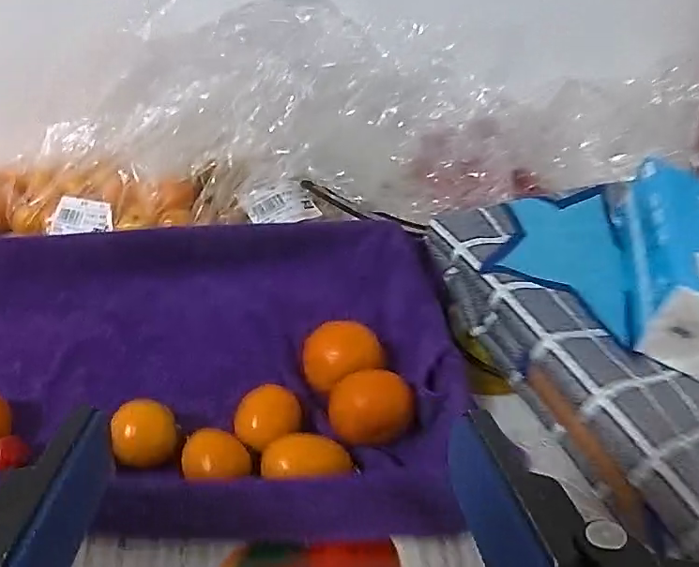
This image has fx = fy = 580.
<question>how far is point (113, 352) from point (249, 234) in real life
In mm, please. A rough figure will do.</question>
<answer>123 mm.</answer>
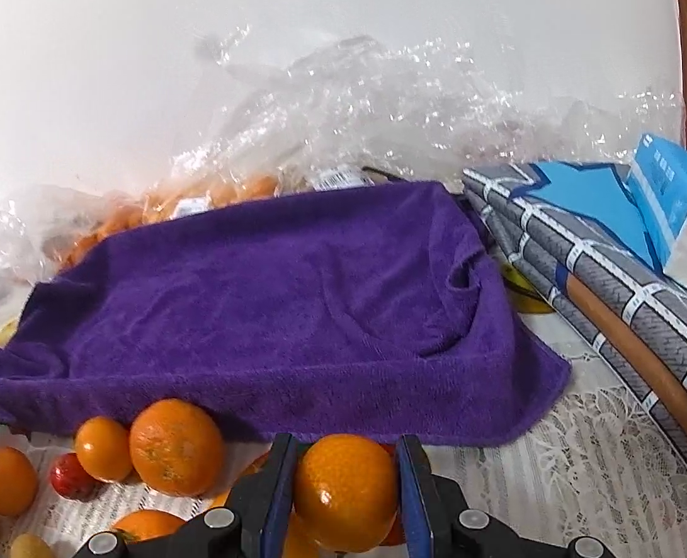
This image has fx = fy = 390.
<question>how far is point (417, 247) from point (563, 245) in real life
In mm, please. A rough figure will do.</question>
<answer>109 mm.</answer>
